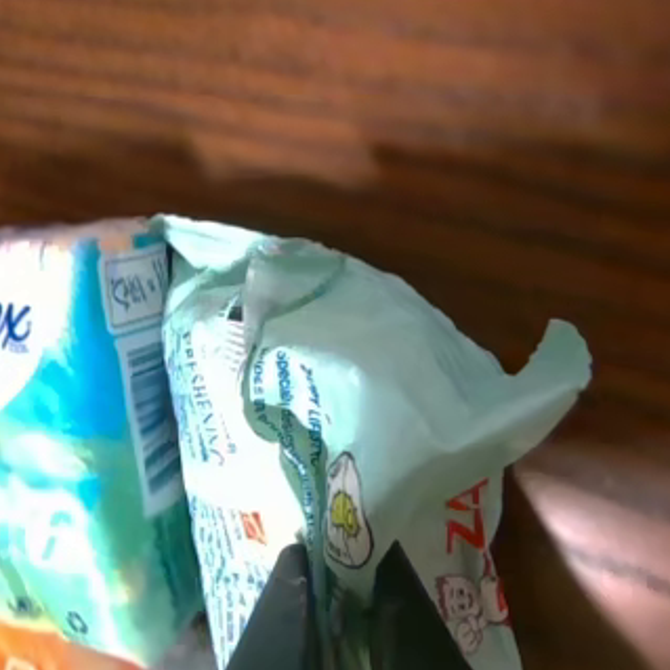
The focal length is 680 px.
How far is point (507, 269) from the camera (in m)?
0.100
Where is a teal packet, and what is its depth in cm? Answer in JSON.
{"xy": [22, 307], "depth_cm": 10.5}
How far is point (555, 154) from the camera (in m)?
0.093
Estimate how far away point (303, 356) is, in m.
0.086
